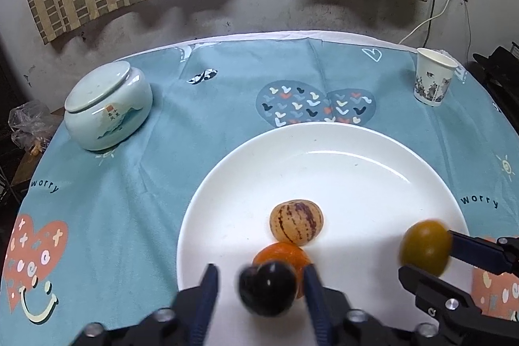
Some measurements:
Q1. Sorting the striped tan fruit at (295, 221) and the white ceramic jar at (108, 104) by pixel row counted from the top, smallest first, which ends up first in the list: the striped tan fruit at (295, 221) or the white ceramic jar?
A1. The white ceramic jar

Q2. Someone faces the lens and wants the paper cup. Starting from the striped tan fruit at (295, 221), which way should they reach, their left or right?
A2. Left

Q3. If a camera's view just spans the striped tan fruit at (295, 221), would the white ceramic jar at that same distance fit inside it too?
A3. No

Q4. If this photo were rotated a quarter turn counterclockwise, would the striped tan fruit at (295, 221) end up below or above the white ceramic jar?
A4. Above

Q5. If this photo were flipped left-to-right, would the white ceramic jar be to the right or left of the paper cup?
A5. Right

